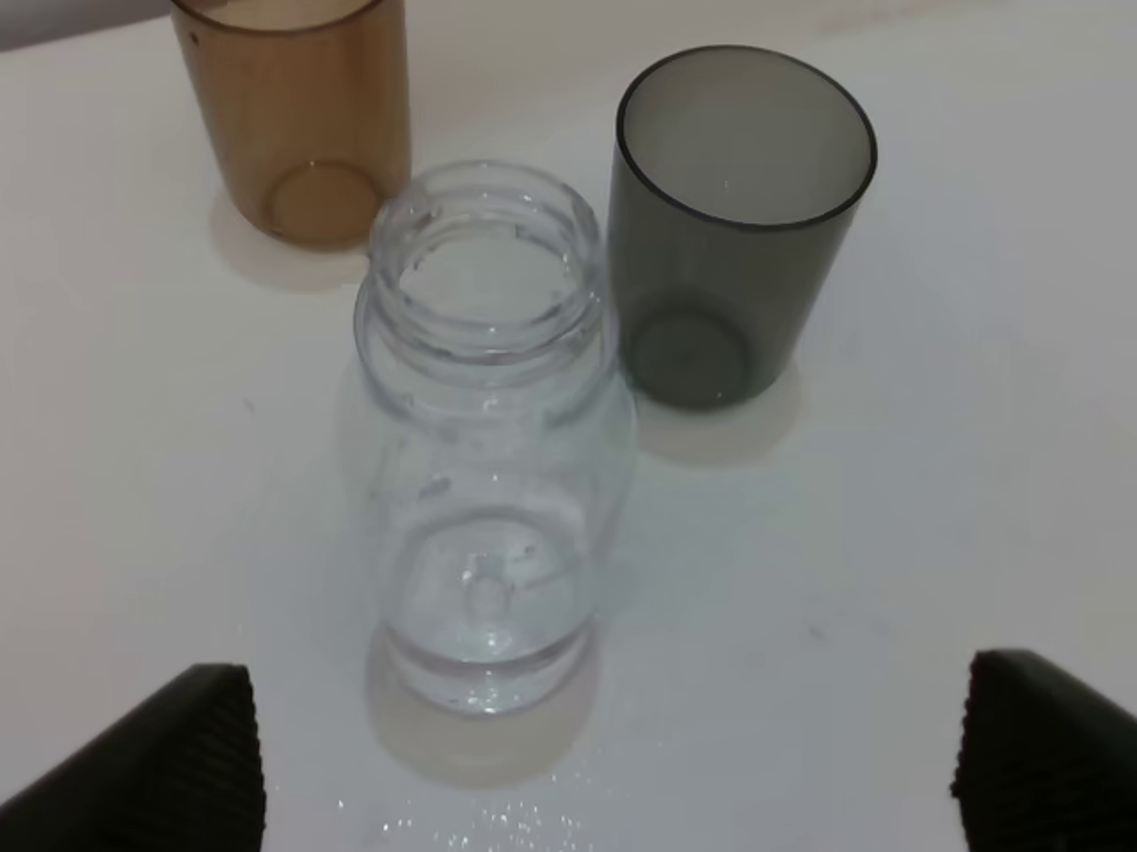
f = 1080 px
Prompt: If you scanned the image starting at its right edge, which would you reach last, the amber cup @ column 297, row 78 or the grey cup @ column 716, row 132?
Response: the amber cup

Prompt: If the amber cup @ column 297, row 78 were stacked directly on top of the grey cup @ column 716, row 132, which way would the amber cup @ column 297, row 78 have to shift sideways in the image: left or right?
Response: right

